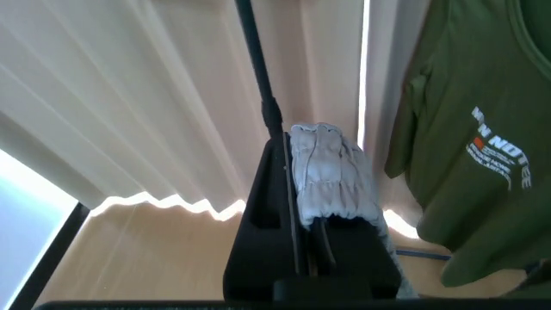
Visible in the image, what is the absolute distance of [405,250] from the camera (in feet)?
3.39

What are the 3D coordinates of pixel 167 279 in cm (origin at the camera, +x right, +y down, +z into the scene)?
(-46.9, 55.0, 121.6)

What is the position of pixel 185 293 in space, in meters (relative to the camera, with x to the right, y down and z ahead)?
(-0.372, 0.585, 1.165)

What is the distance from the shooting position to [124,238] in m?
1.38

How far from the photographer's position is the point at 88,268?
4.358 ft

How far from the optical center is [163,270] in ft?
4.07

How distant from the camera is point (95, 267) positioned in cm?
132.3

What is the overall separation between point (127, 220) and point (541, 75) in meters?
1.61

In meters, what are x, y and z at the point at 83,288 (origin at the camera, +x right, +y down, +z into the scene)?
(-0.883, 0.625, 1.275)

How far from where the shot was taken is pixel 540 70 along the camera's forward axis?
0.992ft

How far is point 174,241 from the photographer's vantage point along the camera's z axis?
130.1cm

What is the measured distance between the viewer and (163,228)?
4.457 ft

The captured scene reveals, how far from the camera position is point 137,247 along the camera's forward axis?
133.3cm
